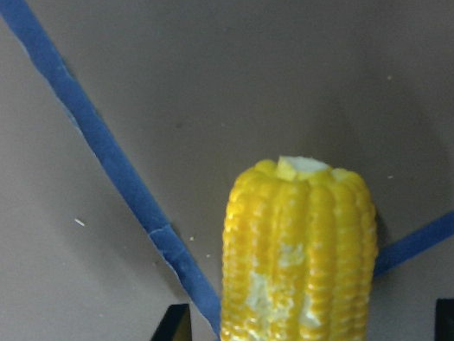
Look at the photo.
How far across, left or right, is the corn at (300,230) from the jaws? Use a full sentence.
Answer: Centering the tool tip on the corn at (300,230) calls for a sideways translation of 6 mm to the left.
From the gripper's perspective, how far above or below its aim is the corn at (300,230)? Use a full sentence.
Answer: In the wrist view, the vertical jog that puts the tool tip in line with the corn at (300,230) is 44 mm up.
